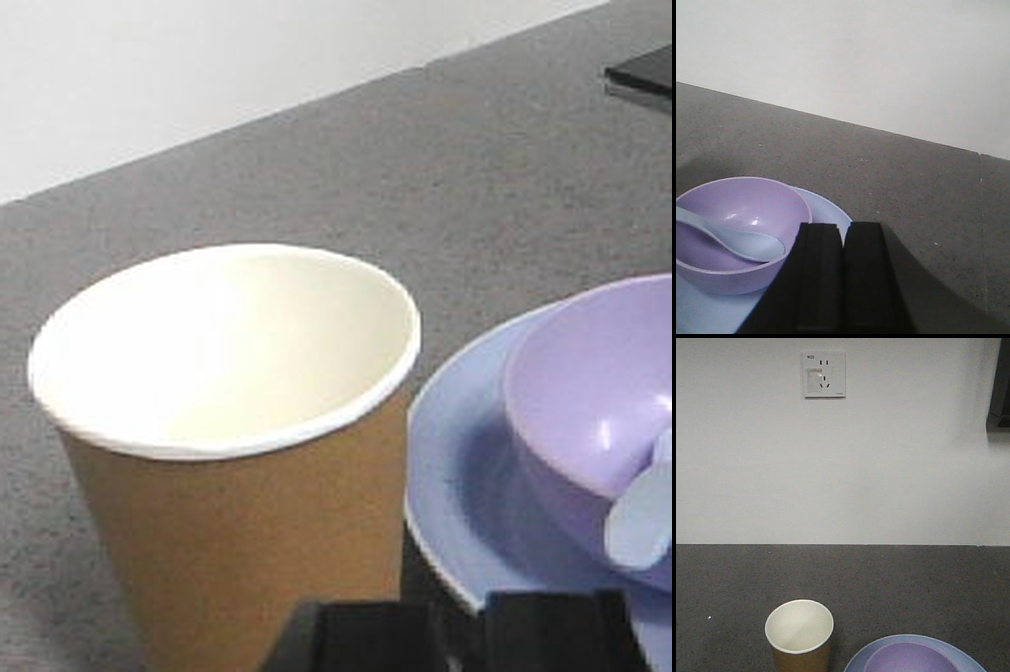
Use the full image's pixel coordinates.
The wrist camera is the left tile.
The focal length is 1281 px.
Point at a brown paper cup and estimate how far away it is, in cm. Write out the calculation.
Pixel: (232, 479)
Edges: (99, 534), (406, 408)
Apparent span = sqrt((406 - 99)^2 + (534 - 408)^2) = 332 px
Actual span: about 7.6 cm
Distance from the camera = focal length * actual span / apparent span = 1281 * 7.6 / 332 = 29.3 cm
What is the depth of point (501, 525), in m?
0.417
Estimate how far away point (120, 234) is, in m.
0.636
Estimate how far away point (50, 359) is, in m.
0.301
